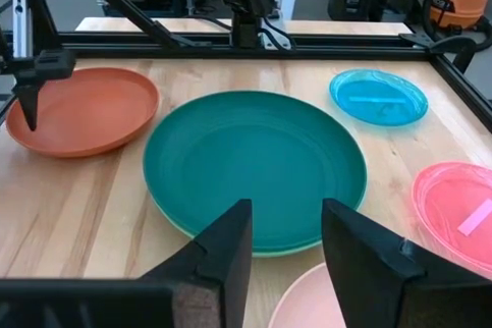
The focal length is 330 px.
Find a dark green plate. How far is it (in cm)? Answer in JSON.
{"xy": [246, 144], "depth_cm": 42.3}
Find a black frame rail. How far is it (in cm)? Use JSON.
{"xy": [157, 44], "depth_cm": 60.4}
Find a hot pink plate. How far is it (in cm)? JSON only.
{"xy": [483, 215], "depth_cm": 37.1}
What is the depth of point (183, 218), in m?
0.316
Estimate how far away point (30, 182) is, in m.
0.380
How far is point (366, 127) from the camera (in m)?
0.481
